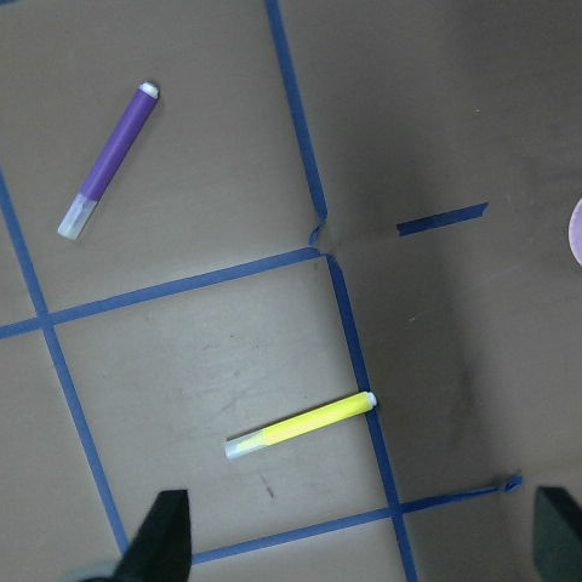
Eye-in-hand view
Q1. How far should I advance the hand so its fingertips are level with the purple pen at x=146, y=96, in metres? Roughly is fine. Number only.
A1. 0.28

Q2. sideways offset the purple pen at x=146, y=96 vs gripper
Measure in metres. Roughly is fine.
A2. 0.14 left

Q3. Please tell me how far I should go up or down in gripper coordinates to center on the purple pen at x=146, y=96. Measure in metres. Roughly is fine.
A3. 0.18 up

